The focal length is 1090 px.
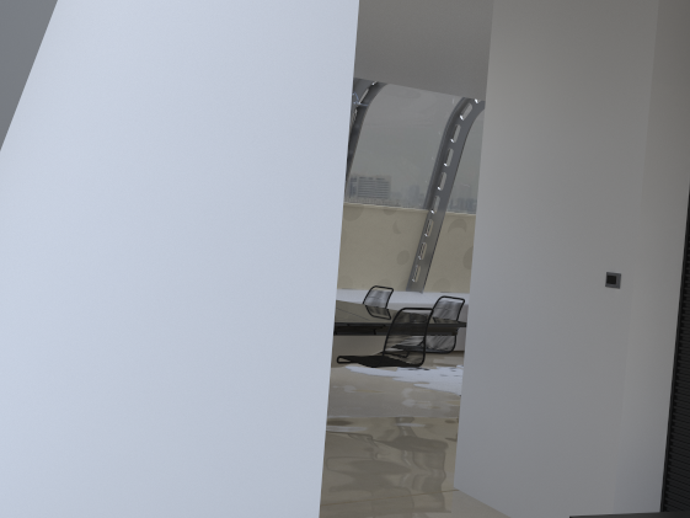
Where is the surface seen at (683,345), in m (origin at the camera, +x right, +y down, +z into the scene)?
(1.57, 0.40, 5.06)

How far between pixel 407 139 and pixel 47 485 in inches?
413

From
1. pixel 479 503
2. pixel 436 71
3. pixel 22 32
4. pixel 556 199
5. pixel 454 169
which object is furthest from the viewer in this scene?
pixel 454 169

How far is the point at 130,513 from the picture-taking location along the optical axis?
2579mm

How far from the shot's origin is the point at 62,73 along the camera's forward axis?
2461mm

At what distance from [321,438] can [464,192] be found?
1093cm

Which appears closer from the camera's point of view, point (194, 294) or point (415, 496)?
point (194, 294)

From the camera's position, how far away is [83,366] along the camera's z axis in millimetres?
2516

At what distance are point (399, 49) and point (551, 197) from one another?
341 centimetres

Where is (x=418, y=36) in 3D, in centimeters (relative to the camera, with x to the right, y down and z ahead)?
(54, -163, 802)

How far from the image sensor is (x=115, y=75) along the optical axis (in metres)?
2.51

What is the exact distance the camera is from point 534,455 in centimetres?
562

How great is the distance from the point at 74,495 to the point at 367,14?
5339 millimetres

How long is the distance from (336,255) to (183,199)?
0.41 meters

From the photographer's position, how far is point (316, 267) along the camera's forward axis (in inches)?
107

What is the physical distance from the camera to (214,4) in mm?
2583

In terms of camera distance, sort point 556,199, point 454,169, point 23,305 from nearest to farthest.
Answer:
point 23,305, point 556,199, point 454,169

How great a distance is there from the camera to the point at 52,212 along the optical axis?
8.11ft

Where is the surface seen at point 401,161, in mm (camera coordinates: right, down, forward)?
(661, -1135, 12769)

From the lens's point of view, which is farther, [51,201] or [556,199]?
[556,199]

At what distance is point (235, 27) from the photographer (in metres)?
2.61

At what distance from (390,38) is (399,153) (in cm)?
452

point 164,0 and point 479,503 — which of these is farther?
point 479,503
